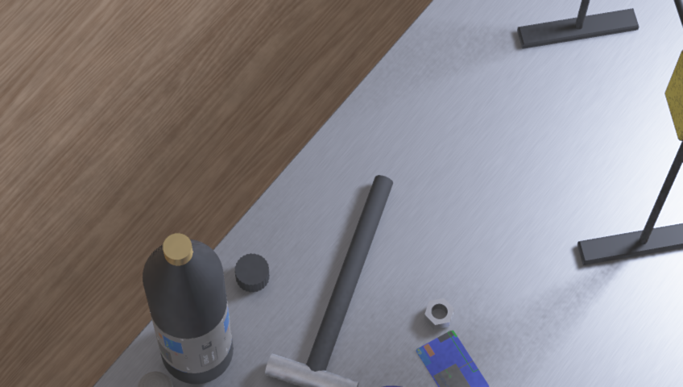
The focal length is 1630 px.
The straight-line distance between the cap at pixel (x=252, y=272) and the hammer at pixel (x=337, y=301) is 0.4 ft.
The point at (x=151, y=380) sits 6.3 ft from the camera.
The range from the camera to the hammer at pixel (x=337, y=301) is 6.5 ft.
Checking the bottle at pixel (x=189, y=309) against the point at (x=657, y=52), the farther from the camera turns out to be the point at (x=657, y=52).
